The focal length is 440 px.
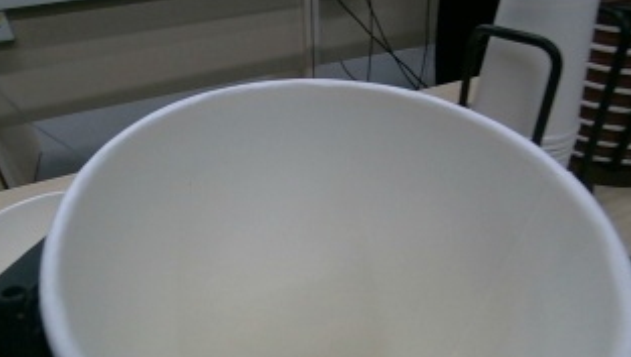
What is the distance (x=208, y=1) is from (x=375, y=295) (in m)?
1.54

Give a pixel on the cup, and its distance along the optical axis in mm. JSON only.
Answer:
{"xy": [331, 255], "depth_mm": 138}

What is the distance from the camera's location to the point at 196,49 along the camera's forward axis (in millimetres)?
1538

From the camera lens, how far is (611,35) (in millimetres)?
336

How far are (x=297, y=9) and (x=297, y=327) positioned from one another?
162.5 cm

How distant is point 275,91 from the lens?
0.355 ft

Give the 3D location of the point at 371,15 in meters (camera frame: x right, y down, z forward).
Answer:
(0.210, -0.620, 1.711)

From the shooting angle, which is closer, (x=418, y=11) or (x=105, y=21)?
(x=105, y=21)

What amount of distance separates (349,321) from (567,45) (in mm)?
239

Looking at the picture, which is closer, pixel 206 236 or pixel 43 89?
pixel 206 236

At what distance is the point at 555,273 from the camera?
0.264 feet

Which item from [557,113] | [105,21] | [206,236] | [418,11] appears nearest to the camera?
[206,236]

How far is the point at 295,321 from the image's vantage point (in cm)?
15.1

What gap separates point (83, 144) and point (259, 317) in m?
2.19

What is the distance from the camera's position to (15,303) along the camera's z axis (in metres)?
0.06

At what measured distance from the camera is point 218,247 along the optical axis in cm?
12.0

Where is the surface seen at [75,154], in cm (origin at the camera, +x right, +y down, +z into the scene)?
(-110.7, -11.3, 192.3)

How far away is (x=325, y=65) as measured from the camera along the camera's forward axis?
1771mm
